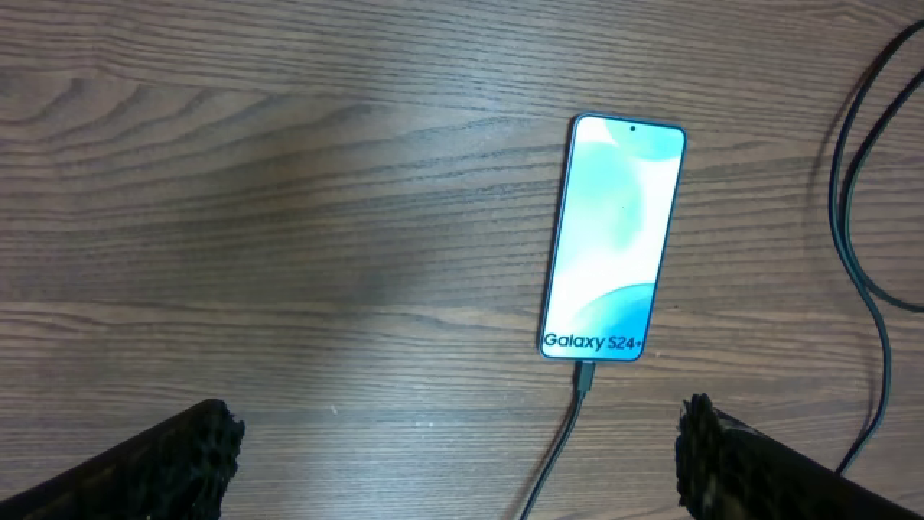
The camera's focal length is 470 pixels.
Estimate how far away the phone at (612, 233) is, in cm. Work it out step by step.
Actual size ≈ 15.6 cm
Endpoints: (593, 358), (631, 120)
Size in the image = √((631 − 593)² + (358 − 120)²) = 241 px
Distance = focal length × actual size ÷ size in the image = 470 × 15.6 ÷ 241 = 30.4 cm
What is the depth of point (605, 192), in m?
0.293
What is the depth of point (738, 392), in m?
0.355
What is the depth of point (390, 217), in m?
0.283
